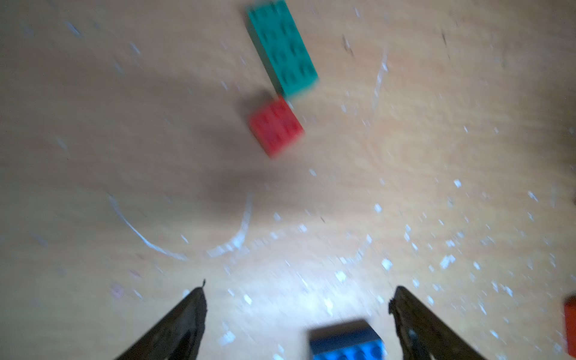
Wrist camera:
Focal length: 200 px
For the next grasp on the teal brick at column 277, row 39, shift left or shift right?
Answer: Easy: left.
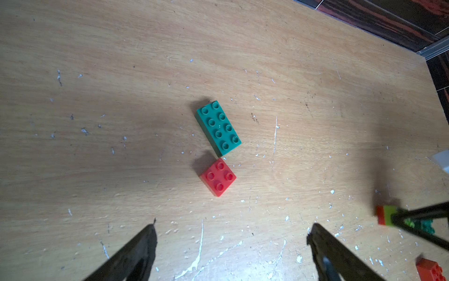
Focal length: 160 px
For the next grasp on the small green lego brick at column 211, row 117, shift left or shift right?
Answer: Easy: left.
